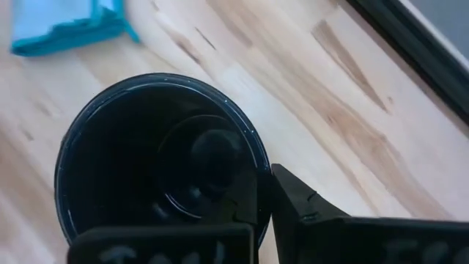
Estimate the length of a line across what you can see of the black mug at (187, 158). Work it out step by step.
Real size ≈ 9.1 cm
Endpoints: (58, 157), (268, 160)
Size in pixels = √((268 − 58)² + (160 − 157)²) = 210 px
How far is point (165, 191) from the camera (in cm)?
15.3
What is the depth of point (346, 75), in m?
0.22
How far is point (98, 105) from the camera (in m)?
0.11
